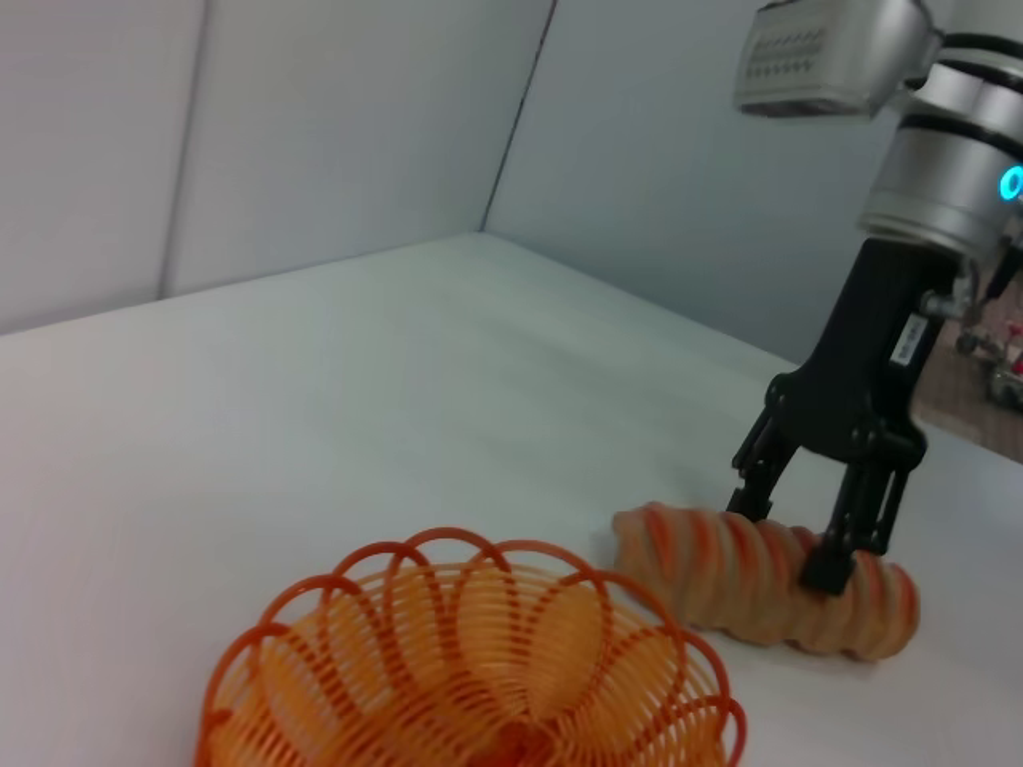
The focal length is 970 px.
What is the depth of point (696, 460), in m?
0.565
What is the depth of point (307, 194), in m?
0.620
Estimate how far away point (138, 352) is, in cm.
48.0
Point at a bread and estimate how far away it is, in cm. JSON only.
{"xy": [712, 558], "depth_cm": 39.0}
